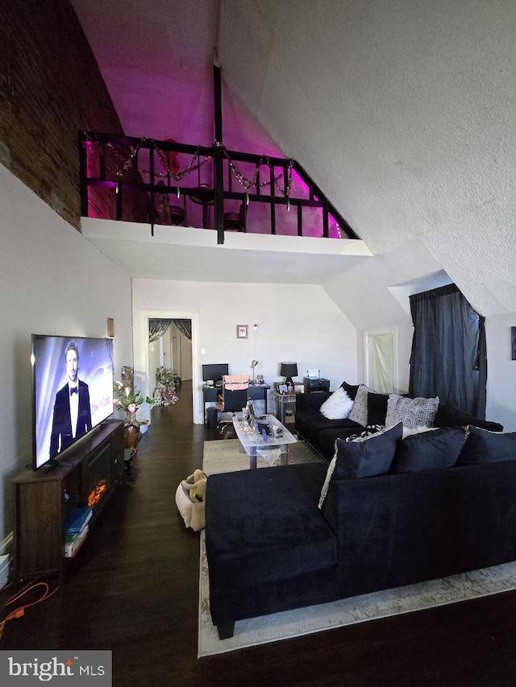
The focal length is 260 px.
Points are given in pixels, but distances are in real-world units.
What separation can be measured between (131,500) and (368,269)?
4.08 metres

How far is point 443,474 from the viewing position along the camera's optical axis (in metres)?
1.54

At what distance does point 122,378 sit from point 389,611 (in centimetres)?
382

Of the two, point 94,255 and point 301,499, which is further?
point 94,255

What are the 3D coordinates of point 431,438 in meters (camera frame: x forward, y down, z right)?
(1.68, 0.62, 1.13)

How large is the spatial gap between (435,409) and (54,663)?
3.35 meters

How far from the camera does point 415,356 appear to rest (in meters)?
3.71

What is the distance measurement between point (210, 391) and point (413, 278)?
3.61m

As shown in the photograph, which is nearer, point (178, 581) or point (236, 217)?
point (178, 581)

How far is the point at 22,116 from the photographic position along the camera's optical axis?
6.22 ft

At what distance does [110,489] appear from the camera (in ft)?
8.13

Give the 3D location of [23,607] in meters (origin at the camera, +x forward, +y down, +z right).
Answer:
(1.47, 1.51, -1.33)

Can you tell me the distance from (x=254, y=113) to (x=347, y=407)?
425 cm

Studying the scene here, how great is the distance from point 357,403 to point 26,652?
3.55 metres

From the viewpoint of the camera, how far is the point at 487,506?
160cm

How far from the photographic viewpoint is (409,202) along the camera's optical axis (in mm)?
2471

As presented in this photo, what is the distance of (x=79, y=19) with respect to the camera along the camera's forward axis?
2.71 meters

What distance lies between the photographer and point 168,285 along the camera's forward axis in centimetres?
480

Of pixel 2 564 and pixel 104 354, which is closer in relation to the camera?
pixel 2 564

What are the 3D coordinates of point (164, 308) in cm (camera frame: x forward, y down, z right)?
(479, -66, -175)

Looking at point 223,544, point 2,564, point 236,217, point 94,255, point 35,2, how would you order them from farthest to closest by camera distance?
point 236,217 → point 94,255 → point 35,2 → point 2,564 → point 223,544

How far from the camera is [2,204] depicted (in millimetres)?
1688

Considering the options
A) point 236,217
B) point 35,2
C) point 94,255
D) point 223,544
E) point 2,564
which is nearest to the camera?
point 223,544
